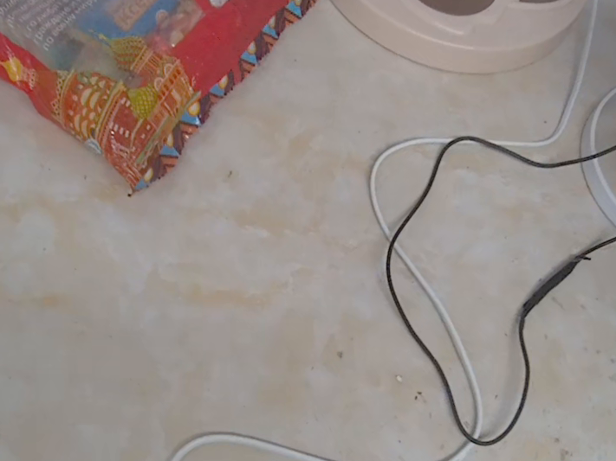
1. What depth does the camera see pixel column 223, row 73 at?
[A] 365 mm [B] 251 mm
[A] 365 mm
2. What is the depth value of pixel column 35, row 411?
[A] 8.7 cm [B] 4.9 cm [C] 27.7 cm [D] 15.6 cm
[C] 27.7 cm
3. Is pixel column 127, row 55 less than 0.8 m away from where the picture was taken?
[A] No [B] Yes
[B] Yes
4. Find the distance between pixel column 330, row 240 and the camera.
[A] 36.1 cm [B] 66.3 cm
[A] 36.1 cm
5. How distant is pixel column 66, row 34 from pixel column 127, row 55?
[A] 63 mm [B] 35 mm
[B] 35 mm
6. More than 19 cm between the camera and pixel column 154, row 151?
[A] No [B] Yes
[B] Yes
